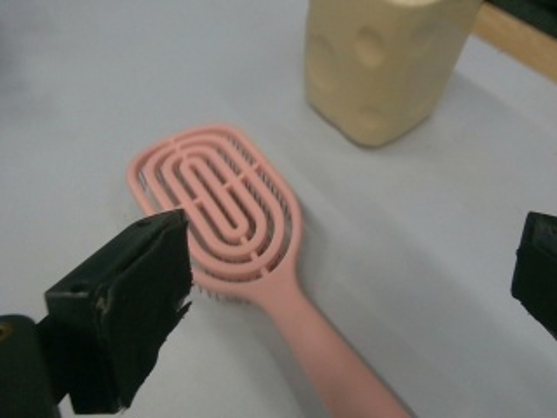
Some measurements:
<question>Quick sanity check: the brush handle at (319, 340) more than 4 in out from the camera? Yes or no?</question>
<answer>yes</answer>
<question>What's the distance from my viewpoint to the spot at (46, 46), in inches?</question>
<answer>The distance between the lens and the spot at (46, 46) is 13.2 in.</answer>
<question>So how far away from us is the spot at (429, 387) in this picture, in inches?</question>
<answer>From the lens, the spot at (429, 387) is about 7.3 in away.</answer>
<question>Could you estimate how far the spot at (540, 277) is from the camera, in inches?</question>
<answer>From where the picture was taken, the spot at (540, 277) is about 3.0 in away.</answer>
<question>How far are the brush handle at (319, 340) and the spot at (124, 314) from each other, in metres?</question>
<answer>The Euclidean distance from the brush handle at (319, 340) to the spot at (124, 314) measures 0.126 m.</answer>
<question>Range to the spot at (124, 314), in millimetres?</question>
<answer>The depth of the spot at (124, 314) is 68 mm.</answer>
